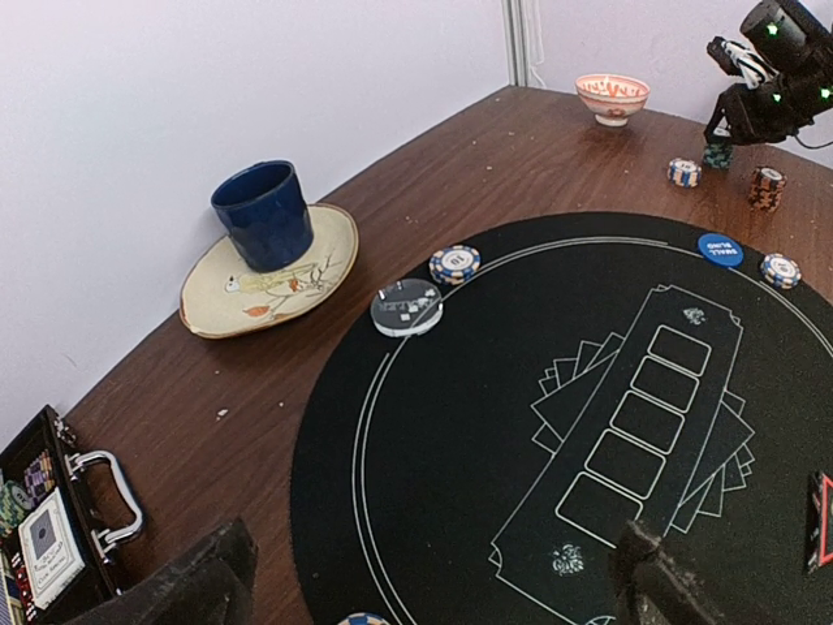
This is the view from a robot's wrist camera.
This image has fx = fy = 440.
In the wrist camera image, what side-to-side and up-down translation aligns the tool tip with the blue disc at (719,248)? Round it.
28 cm to the right; 1 cm up
How far should the end effector advance along its axis to be level with the blue disc at (719,248)? Round it.
29 cm
